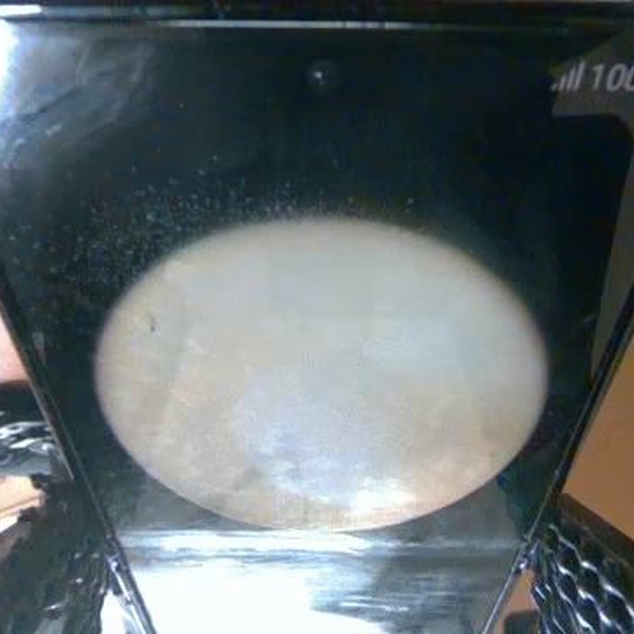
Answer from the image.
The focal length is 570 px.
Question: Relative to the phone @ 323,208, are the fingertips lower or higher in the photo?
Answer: lower

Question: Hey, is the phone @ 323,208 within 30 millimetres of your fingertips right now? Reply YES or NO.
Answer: NO

